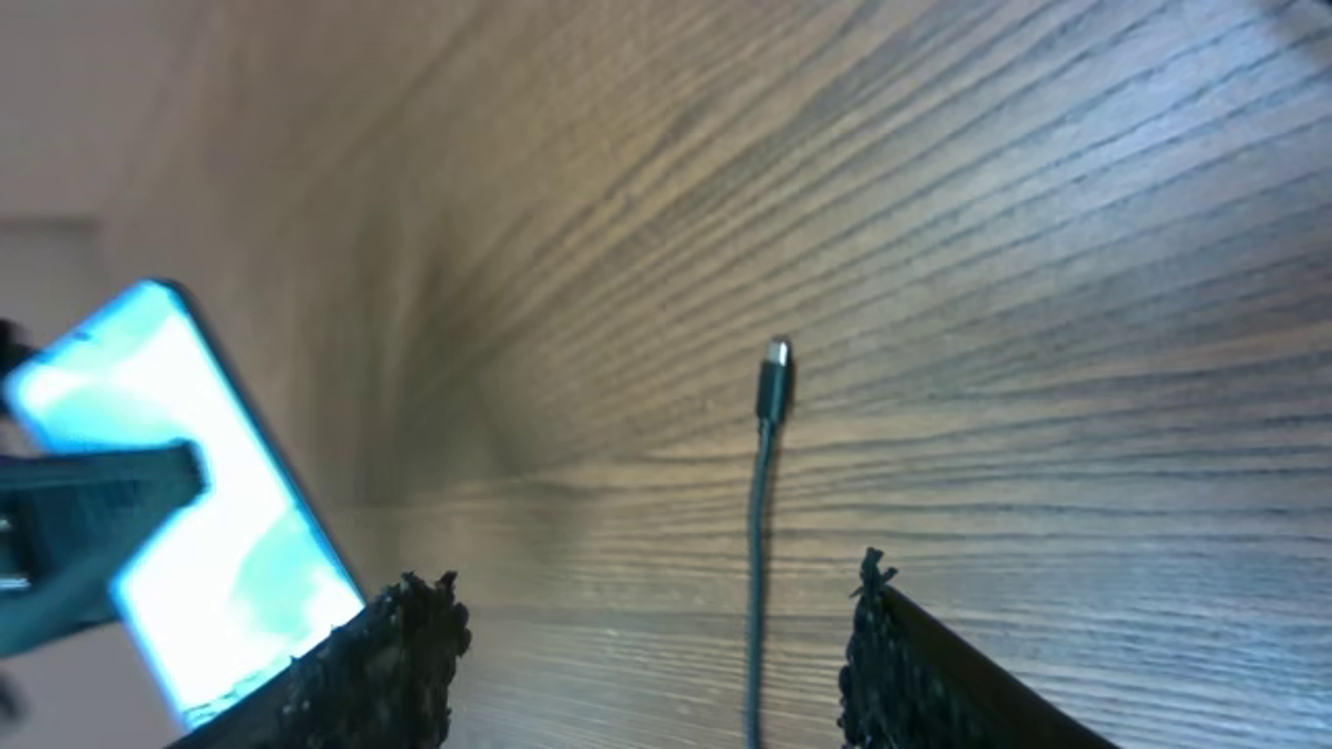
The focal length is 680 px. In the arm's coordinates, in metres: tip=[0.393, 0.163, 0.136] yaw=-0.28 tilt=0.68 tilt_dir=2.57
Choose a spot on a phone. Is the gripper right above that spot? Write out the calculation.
Phone: pixel (234, 591)
Going straight down, the gripper lands at: (952, 395)
Error right in the picture ≈ -0.188 m
Error up in the picture ≈ -0.072 m
Picture right, in the arm's axes = (cos(yaw), sin(yaw)) = (cos(-0.28), sin(-0.28)) = (0.961, -0.276)
Picture up, in the arm's axes = (-sin(yaw), cos(yaw)) = (0.276, 0.961)
Move = error right × picture right + error up × picture up = -0.188 × (0.961, -0.276) + (-0.072) × (0.276, 0.961) = (-0.201, -0.017) m
Target = tip + move = (0.393, 0.163) + (-0.201, -0.017) = (0.192, 0.146) m
Distance to move = √((-0.201)² + (-0.017)²) = 0.202 m
Lined up (within 0.02 m)? 0.202 ≥ 0.02, so no
